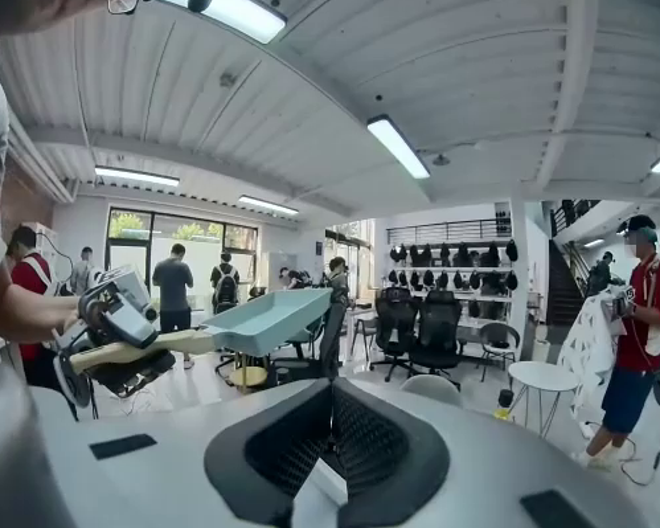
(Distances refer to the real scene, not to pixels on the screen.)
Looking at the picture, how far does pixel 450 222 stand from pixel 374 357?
7.500 metres

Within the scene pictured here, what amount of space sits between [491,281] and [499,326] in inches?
25.56

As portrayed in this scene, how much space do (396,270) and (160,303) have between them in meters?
3.548

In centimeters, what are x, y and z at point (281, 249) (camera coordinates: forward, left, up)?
(533.0, 131.8, 40.1)

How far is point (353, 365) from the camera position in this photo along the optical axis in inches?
103.54

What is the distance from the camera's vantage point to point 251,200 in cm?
316.5

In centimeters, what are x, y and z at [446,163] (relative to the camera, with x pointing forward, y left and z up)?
(192.0, -126.6, 112.6)

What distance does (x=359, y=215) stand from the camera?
4582 mm

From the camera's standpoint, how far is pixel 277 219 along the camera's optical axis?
5220 mm

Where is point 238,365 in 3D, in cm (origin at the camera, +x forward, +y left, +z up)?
(187.7, 98.5, -107.6)

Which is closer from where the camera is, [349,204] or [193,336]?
[193,336]

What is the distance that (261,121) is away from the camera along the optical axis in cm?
188.5

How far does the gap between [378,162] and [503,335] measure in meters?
2.965

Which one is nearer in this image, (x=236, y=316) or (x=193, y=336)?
(x=193, y=336)

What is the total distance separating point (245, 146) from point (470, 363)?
171.93 inches

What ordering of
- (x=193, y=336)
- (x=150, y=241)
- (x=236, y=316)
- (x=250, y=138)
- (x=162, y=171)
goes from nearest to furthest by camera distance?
1. (x=193, y=336)
2. (x=236, y=316)
3. (x=250, y=138)
4. (x=162, y=171)
5. (x=150, y=241)

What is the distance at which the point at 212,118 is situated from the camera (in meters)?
1.738

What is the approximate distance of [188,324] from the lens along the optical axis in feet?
7.331

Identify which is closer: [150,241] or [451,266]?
[451,266]

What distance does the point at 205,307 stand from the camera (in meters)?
4.287

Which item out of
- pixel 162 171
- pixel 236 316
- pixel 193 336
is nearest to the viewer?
pixel 193 336

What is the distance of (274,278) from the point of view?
15.913 feet

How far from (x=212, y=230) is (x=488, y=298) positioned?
561.0 centimetres
